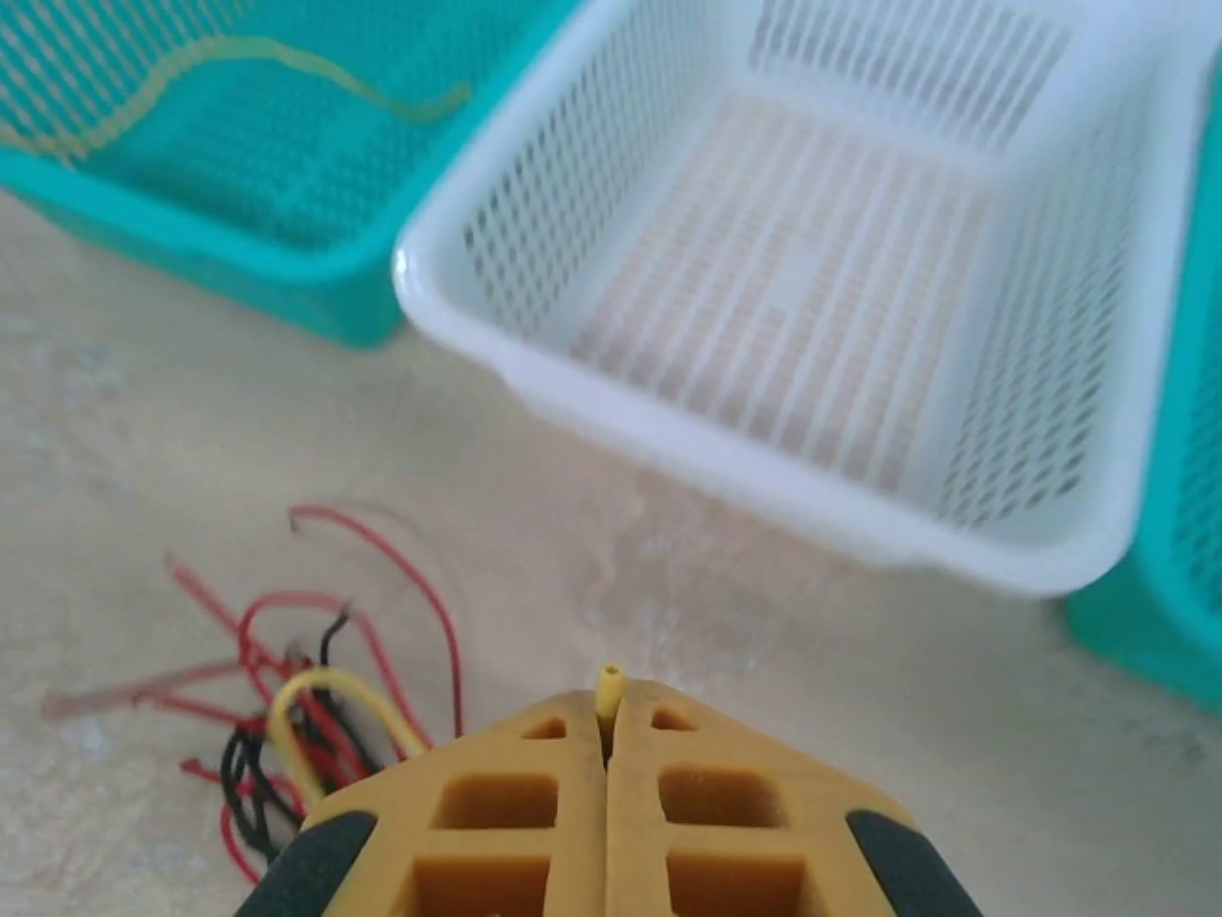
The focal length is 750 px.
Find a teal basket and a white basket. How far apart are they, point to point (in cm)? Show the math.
Teal basket: at (264, 182), depth ≈ 41.5 cm
White basket: at (829, 256), depth ≈ 40.9 cm
Difference in the image plane ≈ 31.5 cm
Depth difference = 41.5 − 40.9 = 0.6 cm
Total distance = √(difference in the image plane² + depth difference²) = √(31.5² + 0.6²) = 31.5 cm
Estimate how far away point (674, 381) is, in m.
0.367
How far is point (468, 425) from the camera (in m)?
0.357
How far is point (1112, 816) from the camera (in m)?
0.293
